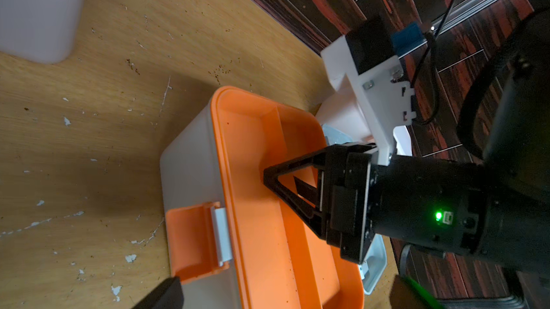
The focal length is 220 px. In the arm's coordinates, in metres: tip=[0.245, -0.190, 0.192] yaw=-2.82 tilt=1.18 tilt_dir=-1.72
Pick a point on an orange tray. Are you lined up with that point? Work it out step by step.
Orange tray: pixel (302, 292)
Spot straight below the gripper: (136, 291)
Error right in the picture ≈ 0.101 m
Error up in the picture ≈ -0.002 m
Picture right, in the arm's axes = (cos(yaw), sin(yaw)) = (cos(-2.82), sin(-2.82)) = (-0.949, -0.316)
Picture up, in the arm's axes = (-sin(yaw), cos(yaw)) = (0.316, -0.949)
Move = error right × picture right + error up × picture up = 0.101 × (-0.949, -0.316) + (-0.002) × (0.316, -0.949) = (-0.096, -0.030) m
Target = tip + move = (0.245, -0.190) + (-0.096, -0.030) = (0.149, -0.220) m
Length of the move = √((-0.096)² + (-0.030)²) = 0.101 m
Lined up (within 0.02 m)? 0.101 ≥ 0.02, so no
